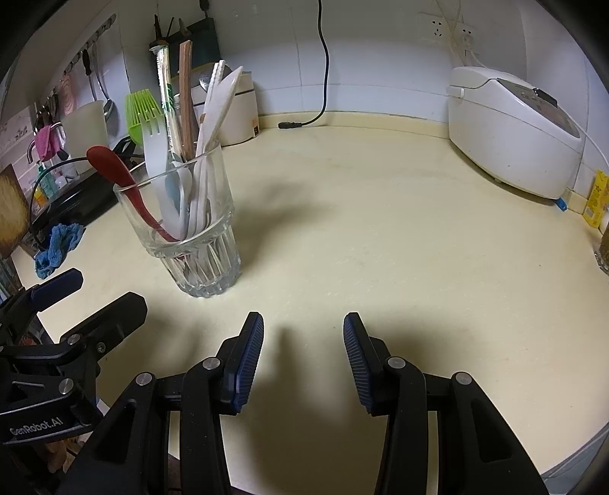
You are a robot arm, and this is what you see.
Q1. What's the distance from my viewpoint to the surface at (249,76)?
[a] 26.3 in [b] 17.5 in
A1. [b]

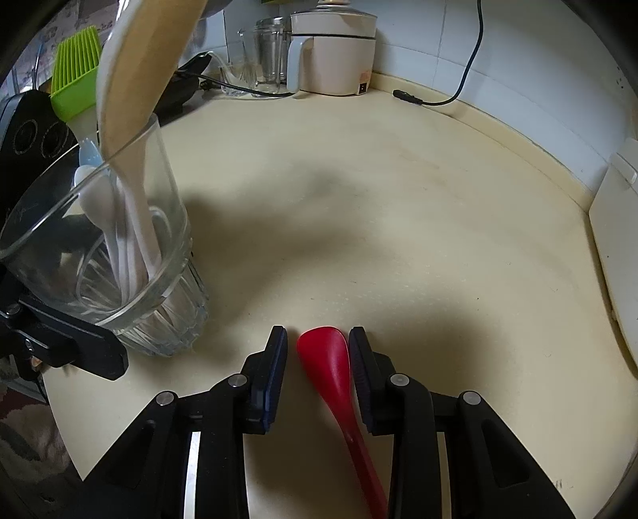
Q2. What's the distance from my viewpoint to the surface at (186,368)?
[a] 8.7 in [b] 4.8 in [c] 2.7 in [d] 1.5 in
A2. [b]

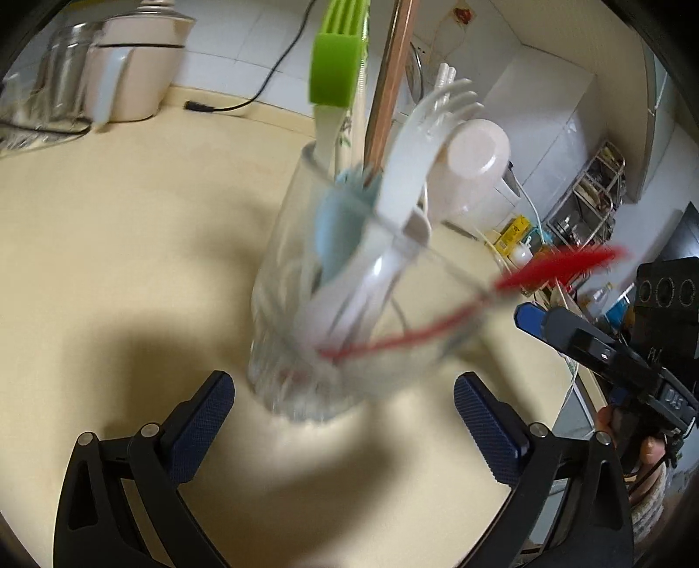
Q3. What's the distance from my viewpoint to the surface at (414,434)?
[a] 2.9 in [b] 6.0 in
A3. [b]

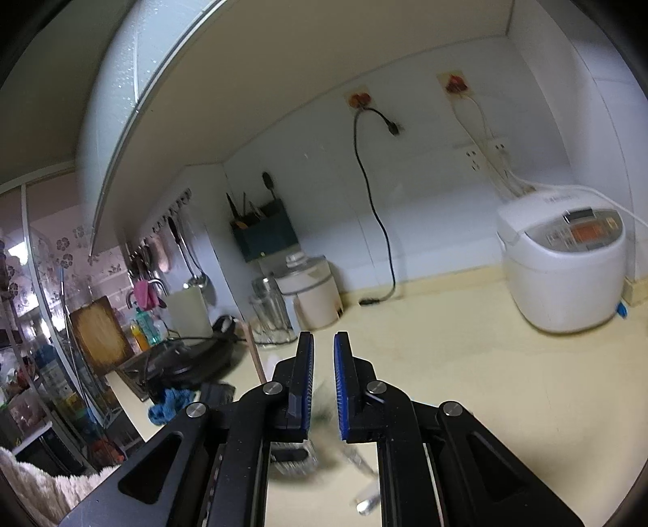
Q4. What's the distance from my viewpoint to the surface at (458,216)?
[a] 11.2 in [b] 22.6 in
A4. [b]

